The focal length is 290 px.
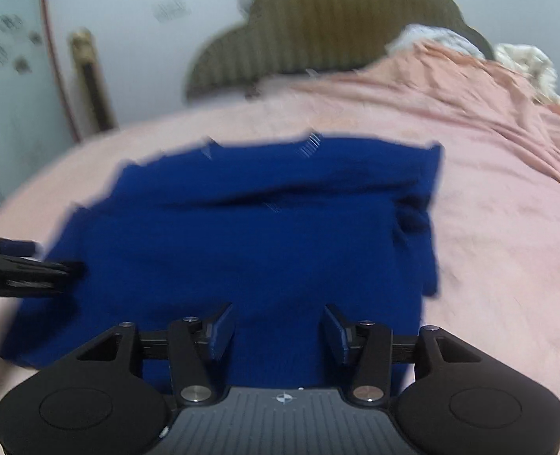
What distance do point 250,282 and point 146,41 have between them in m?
1.616

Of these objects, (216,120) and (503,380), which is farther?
(216,120)

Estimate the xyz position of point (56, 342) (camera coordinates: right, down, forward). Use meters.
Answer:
(-0.164, 0.082, 0.156)

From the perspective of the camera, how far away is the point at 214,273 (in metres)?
0.201

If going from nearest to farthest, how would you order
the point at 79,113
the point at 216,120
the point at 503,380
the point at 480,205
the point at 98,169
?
the point at 503,380 → the point at 480,205 → the point at 98,169 → the point at 216,120 → the point at 79,113

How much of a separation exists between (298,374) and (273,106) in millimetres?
639

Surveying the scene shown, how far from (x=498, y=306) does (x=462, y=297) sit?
0.093 ft

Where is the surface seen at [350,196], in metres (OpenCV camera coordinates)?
(0.065, -0.029, 0.264)

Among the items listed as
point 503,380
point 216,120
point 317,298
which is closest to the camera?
point 503,380

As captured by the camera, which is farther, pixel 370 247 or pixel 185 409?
pixel 370 247

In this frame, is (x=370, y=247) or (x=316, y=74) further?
(x=316, y=74)

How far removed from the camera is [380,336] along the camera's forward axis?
83 millimetres

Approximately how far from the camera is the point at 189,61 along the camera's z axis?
132.9 centimetres

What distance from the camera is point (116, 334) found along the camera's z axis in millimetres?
79

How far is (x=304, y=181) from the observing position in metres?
0.280

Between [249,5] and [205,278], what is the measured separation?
157.9 cm

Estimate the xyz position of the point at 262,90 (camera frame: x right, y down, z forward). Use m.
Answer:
(-0.077, -0.609, 1.203)

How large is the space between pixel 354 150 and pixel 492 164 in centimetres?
18.2

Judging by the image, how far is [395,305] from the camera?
0.512 feet

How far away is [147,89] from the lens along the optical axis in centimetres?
136.3

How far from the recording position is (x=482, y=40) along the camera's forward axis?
1.350m

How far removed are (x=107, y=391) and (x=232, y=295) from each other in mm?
136

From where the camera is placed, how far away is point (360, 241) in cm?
19.3
